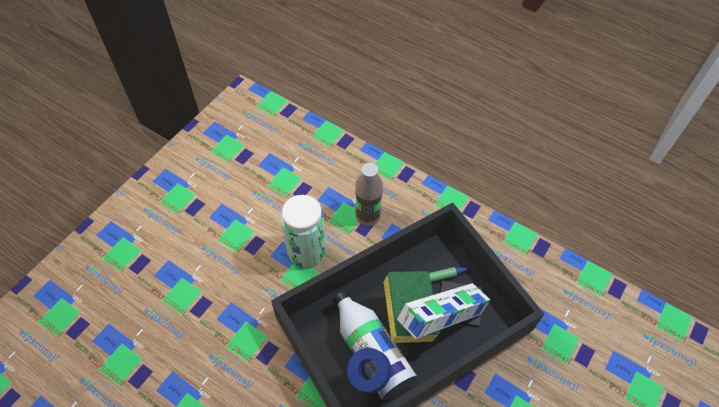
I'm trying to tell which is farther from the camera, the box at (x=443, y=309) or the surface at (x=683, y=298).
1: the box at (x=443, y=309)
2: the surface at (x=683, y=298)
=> 2
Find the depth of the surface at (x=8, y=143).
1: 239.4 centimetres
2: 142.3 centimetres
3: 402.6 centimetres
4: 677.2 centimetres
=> 1
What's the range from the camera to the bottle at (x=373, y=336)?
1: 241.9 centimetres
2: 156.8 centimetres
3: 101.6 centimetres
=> 3
